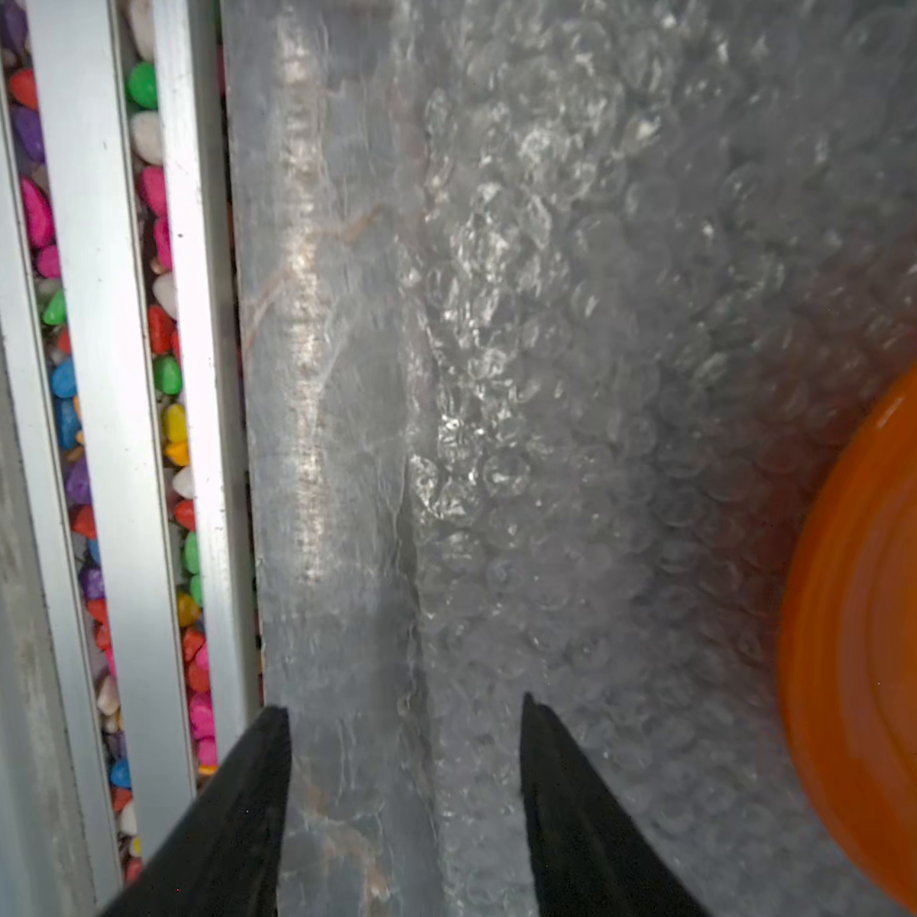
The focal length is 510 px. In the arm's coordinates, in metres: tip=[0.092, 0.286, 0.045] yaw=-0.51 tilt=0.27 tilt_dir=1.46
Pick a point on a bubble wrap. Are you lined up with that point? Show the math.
Bubble wrap: at (533, 356)
Spot straight below the gripper: (410, 632)
Offset right in the image ≈ 0.027 m
Offset up in the image ≈ 0.064 m
Image right, in the arm's axes = (cos(yaw), sin(yaw)) = (cos(-0.51), sin(-0.51)) = (0.873, -0.488)
Image up, in the arm's axes = (-sin(yaw), cos(yaw)) = (0.488, 0.873)
Move = offset right · image right + offset up · image up = 0.027 · (0.873, -0.488) + 0.064 · (0.488, 0.873) = (0.055, 0.043) m
Goal = tip + move = (0.092, 0.286) + (0.055, 0.043) = (0.147, 0.329) m
Distance to move = √(0.055² + 0.043²) = 0.070 m
Lined up (within 0.02 m)? 0.070 ≥ 0.02, so no
